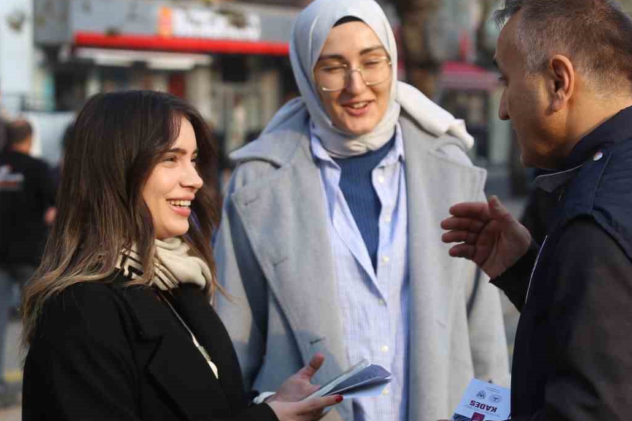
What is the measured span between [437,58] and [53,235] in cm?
1506

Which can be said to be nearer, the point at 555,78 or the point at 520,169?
the point at 555,78

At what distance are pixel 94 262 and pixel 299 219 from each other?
3.44 ft

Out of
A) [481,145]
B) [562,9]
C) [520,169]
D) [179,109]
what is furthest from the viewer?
[481,145]

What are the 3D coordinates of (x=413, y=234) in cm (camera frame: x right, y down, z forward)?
(26, 7, 337)

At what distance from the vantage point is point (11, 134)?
30.1ft

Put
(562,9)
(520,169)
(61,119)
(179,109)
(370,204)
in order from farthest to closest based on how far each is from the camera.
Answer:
(520,169) → (61,119) → (370,204) → (179,109) → (562,9)

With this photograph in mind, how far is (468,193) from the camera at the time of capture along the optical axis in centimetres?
354

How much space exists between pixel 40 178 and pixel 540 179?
7.16m

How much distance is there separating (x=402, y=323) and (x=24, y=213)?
613cm

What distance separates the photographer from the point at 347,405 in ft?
10.7

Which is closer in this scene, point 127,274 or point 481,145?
point 127,274

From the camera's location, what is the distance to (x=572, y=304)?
2.00 meters

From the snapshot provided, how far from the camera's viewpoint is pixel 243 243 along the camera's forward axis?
3468 millimetres

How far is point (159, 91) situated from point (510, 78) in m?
0.82

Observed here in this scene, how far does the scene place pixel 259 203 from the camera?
3.48m

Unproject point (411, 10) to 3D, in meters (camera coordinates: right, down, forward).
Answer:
(1.30, -2.74, 16.94)

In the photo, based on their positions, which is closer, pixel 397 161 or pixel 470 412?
pixel 470 412

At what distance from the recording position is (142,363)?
2.39 m

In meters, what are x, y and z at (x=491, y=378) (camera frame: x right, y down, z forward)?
(0.49, 0.47, 3.49)

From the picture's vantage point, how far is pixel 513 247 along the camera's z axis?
2.77 m

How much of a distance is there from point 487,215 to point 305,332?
28.7 inches

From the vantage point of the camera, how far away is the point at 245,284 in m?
3.45
